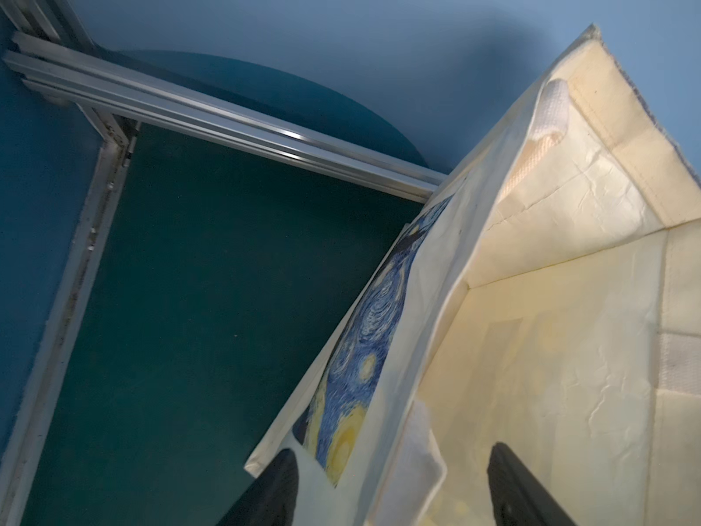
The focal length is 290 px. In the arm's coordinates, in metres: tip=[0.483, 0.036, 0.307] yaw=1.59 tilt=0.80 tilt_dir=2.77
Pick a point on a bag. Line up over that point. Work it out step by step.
Bag: pixel (533, 311)
Where the gripper would land: (308, 378)
Offset right in the picture ≈ 0.221 m
Offset up in the picture ≈ 0.065 m
Picture right, in the arm's axes = (cos(yaw), sin(yaw)) = (cos(1.59), sin(1.59)) = (-0.019, 1.000)
Picture up, in the arm's axes = (-sin(yaw), cos(yaw)) = (-1.000, -0.019)
Move = offset right · picture right + offset up · picture up = 0.221 · (-0.019, 1.000) + 0.065 · (-1.000, -0.019) = (-0.069, 0.220) m
New position = tip + move = (0.483, 0.036) + (-0.069, 0.220) = (0.414, 0.256) m
Distance to move = √((-0.069)² + 0.220²) = 0.231 m
Lined up to begin with (within 0.02 m)? 0.231 ≥ 0.02, so no
